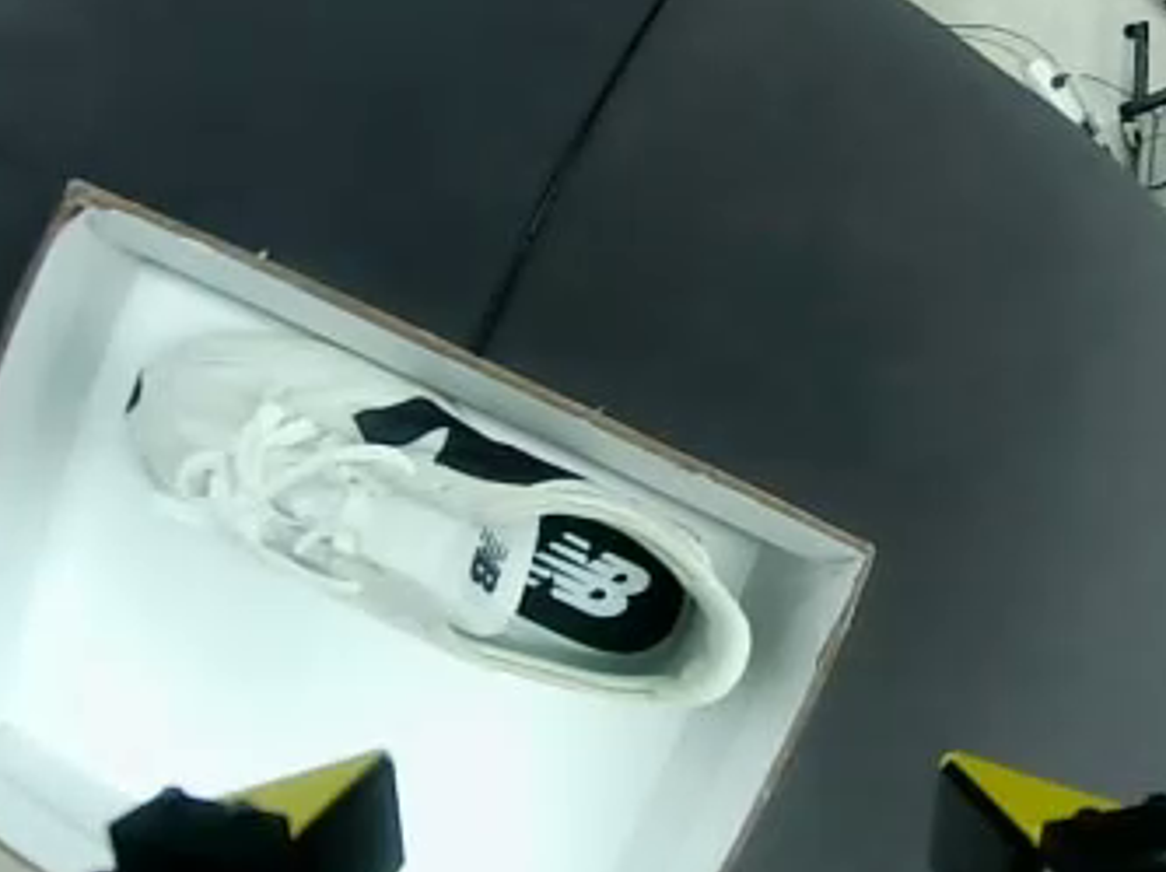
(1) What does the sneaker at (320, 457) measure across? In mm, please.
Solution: Something like 82 mm.
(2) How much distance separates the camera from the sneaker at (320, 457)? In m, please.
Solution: 0.259 m.
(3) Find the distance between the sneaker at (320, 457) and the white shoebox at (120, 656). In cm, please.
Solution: 19.0 cm or so.
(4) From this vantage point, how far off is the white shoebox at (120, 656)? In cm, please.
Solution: I'd say 30.9 cm.
